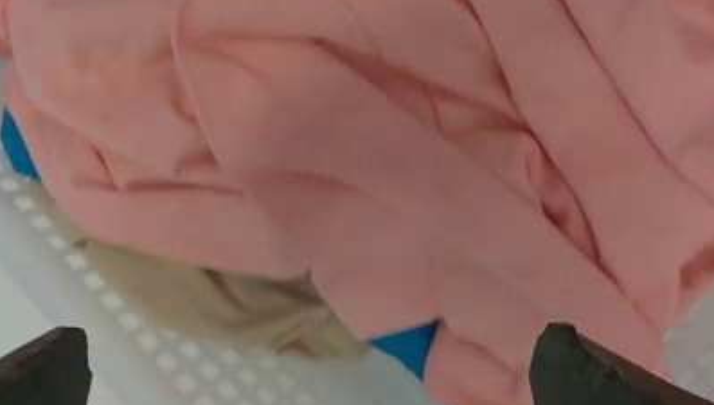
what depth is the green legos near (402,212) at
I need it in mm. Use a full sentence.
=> I don't see the green legos anywhere in the frame.
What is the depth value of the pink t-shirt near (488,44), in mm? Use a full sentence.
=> The camera's distance to the pink t-shirt near (488,44) comes out to 241 millimeters.
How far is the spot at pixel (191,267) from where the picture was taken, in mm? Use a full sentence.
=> From where the picture was taken, the spot at pixel (191,267) is about 271 millimeters away.
